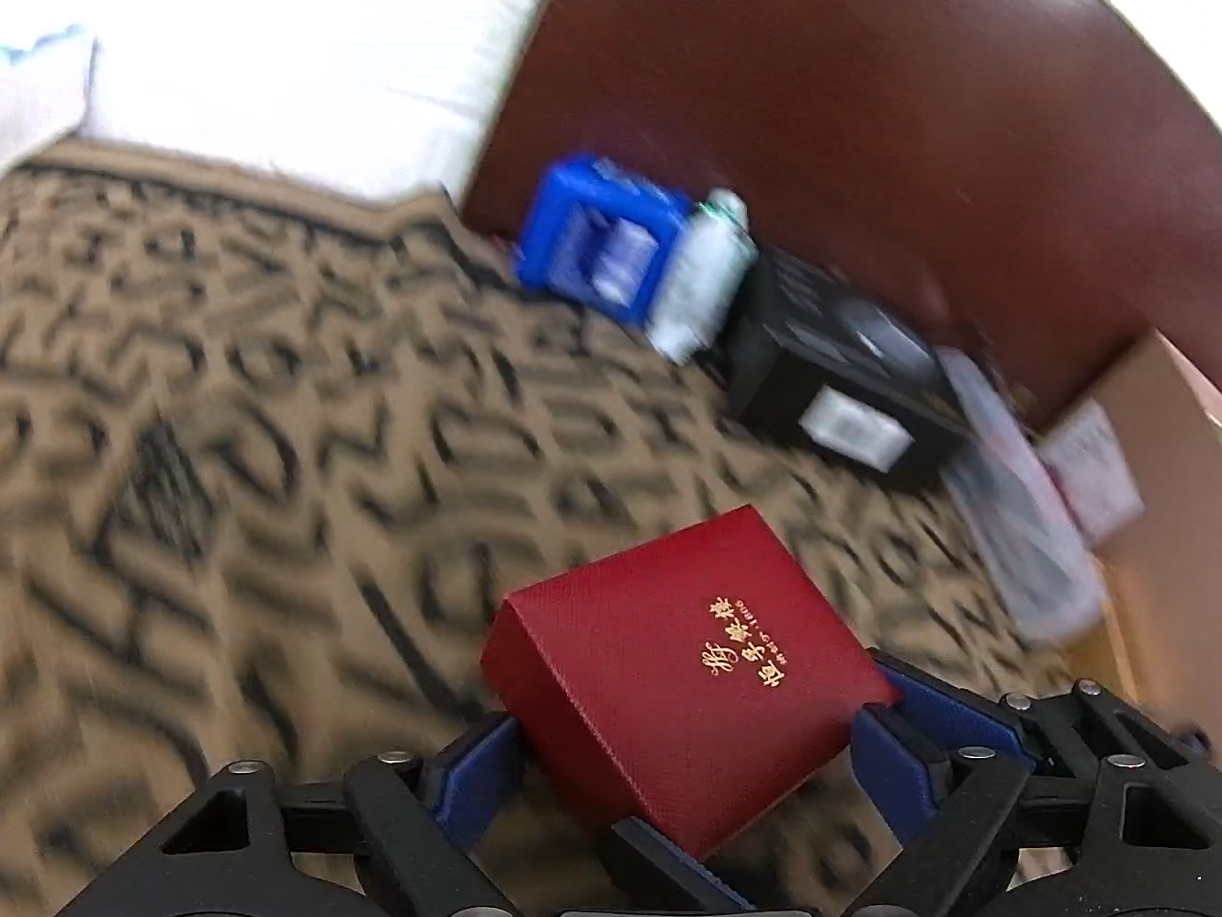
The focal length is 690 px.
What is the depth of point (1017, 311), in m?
0.327
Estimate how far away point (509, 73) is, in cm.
24.1
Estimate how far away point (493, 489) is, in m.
0.196
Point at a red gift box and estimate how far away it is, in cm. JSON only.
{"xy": [684, 662], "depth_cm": 14.2}
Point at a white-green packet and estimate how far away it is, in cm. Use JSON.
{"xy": [702, 277], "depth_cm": 26.0}
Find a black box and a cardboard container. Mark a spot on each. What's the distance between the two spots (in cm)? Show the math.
Black box: pixel (840, 387), depth ≈ 25.3 cm
Cardboard container: pixel (1207, 580), depth ≈ 25.4 cm
Offset across the image ≈ 20.1 cm
Depth offset = 25.4 - 25.3 = 0.1 cm
Distance = √(offset across the image² + depth offset²) = √(20.1² + 0.1²) = 20.1 cm
